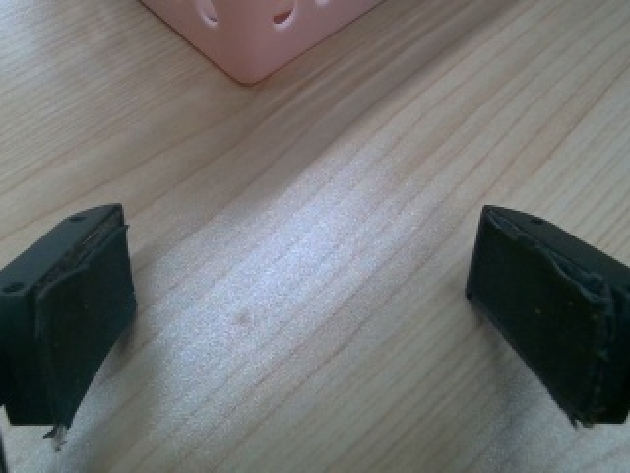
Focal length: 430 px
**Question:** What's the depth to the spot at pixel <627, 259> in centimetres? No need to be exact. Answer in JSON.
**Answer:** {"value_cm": 12}

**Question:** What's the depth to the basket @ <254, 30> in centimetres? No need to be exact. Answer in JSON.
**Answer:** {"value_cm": 12}

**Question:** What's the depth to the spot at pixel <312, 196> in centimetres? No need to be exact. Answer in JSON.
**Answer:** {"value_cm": 12}

